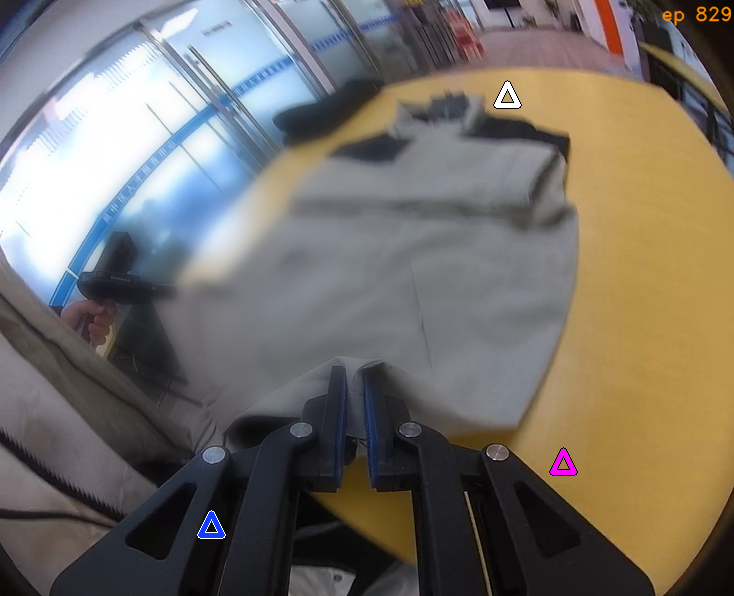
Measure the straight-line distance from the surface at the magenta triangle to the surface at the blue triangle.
It's about 20.7 cm.
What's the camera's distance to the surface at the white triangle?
Depth: 39.8 cm.
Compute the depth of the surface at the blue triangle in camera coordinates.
About 4.1 cm from the camera.
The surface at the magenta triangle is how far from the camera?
The surface at the magenta triangle sits about 13.3 cm away.
